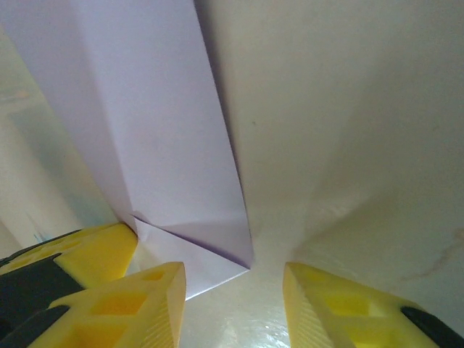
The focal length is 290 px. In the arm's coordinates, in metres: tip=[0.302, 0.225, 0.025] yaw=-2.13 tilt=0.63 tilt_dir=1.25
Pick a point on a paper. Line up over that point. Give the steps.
Paper: at (119, 67)
Where the gripper would land: (255, 250)
Offset right in the picture ≈ -0.058 m
Offset up in the picture ≈ 0.056 m
Picture right, in the arm's axes = (cos(yaw), sin(yaw)) = (cos(-2.13), sin(-2.13)) = (-0.531, -0.848)
Picture up, in the arm's axes = (-sin(yaw), cos(yaw)) = (0.848, -0.531)
Move = offset right * picture right + offset up * picture up = -0.058 * (-0.531, -0.848) + 0.056 * (0.848, -0.531) = (0.078, 0.019) m
New position = tip + move = (0.302, 0.225) + (0.078, 0.019) = (0.380, 0.244) m
Length of the move = sqrt(0.078^2 + 0.019^2) = 0.080 m
Lined up before moving (within 0.02 m)? 0.080 >= 0.02, so no
